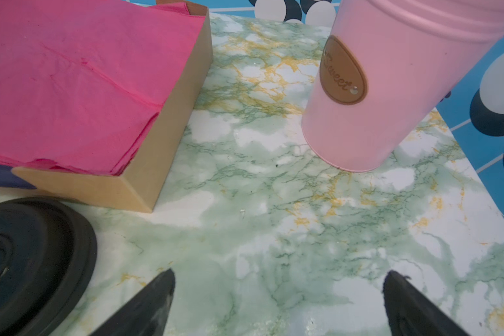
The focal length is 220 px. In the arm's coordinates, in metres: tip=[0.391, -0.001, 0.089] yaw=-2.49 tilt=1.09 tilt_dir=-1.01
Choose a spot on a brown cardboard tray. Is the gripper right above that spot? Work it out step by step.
Brown cardboard tray: pixel (137, 186)
Going straight down, the gripper lands at: (255, 300)
Gap right in the picture ≈ -0.088 m
Gap up in the picture ≈ 0.058 m
Picture right, in the arm's axes = (cos(yaw), sin(yaw)) = (cos(-2.49), sin(-2.49)) = (-0.795, -0.606)
Picture up, in the arm's axes = (-sin(yaw), cos(yaw)) = (0.606, -0.795)
Move = gap right · picture right + gap up · picture up = -0.088 · (-0.795, -0.606) + 0.058 · (0.606, -0.795) = (0.105, 0.007) m
New position = tip + move = (0.391, -0.001) + (0.105, 0.007) = (0.496, 0.006) m
Length of the move = √(0.105² + 0.007²) = 0.105 m
Lined up (within 0.02 m)? 0.105 ≥ 0.02, so no
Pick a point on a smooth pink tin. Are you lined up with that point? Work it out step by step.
Smooth pink tin: pixel (387, 88)
Going straight down, the gripper lands at: (255, 300)
Gap right in the picture ≈ 0.080 m
Gap up in the picture ≈ 0.119 m
Picture right, in the arm's axes = (cos(yaw), sin(yaw)) = (cos(-2.49), sin(-2.49)) = (-0.795, -0.606)
Picture up, in the arm's axes = (-sin(yaw), cos(yaw)) = (0.606, -0.795)
Move = gap right · picture right + gap up · picture up = 0.080 · (-0.795, -0.606) + 0.119 · (0.606, -0.795) = (0.009, -0.143) m
New position = tip + move = (0.391, -0.001) + (0.009, -0.143) = (0.400, -0.144) m
Length of the move = √(0.009² + (-0.143)²) = 0.143 m
Lined up (within 0.02 m)? 0.143 ≥ 0.02, so no
